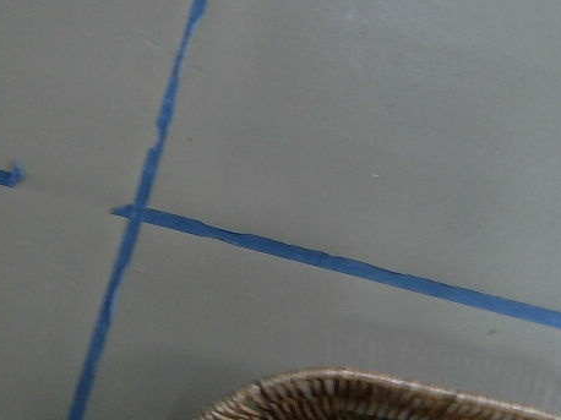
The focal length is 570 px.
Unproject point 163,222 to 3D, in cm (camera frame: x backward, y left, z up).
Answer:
(-38.2, 7.9, -0.8)

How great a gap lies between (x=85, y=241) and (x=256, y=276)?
0.12 meters

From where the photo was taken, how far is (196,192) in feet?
1.25

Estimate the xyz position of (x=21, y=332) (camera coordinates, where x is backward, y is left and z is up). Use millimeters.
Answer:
(-383, 176, -83)

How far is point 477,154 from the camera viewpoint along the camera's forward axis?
37.3 cm

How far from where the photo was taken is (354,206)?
0.38 m

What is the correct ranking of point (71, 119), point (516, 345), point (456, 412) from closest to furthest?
point (456, 412) → point (516, 345) → point (71, 119)

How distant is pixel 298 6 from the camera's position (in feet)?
1.27

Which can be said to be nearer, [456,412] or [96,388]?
[456,412]

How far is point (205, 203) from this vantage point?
381 mm

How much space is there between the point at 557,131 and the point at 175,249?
26.2 cm

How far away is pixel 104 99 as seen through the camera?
0.39m

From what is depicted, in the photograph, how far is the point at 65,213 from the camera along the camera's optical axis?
1.269ft

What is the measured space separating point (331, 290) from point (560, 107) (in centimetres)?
19.1

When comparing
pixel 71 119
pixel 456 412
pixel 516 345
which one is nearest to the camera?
pixel 456 412

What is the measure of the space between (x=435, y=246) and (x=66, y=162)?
256 millimetres

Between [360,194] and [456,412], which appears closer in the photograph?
[456,412]

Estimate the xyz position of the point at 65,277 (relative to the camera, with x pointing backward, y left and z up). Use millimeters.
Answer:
(-383, 146, -46)

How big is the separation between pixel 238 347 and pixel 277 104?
0.16m

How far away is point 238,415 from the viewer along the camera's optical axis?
33.5cm

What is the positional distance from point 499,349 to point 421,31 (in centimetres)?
21.3

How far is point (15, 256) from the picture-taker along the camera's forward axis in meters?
0.39

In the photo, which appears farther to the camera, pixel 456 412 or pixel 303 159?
pixel 303 159
